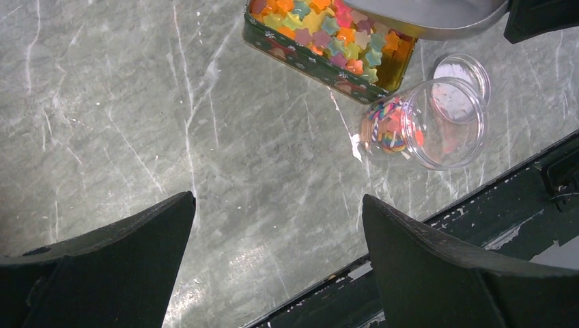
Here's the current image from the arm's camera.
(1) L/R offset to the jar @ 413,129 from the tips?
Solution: right: 124 mm
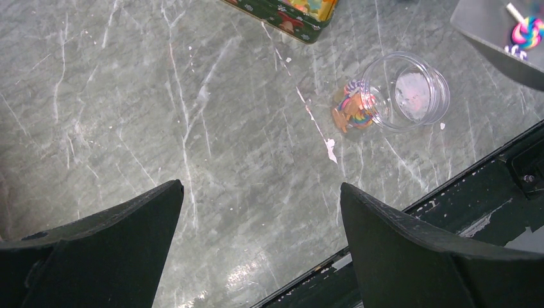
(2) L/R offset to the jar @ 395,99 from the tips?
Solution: right: 180 mm
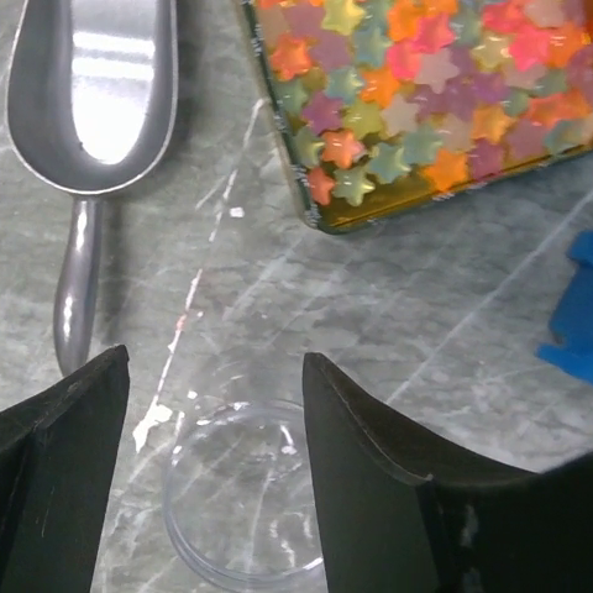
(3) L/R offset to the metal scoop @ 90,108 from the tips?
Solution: left: 72 mm
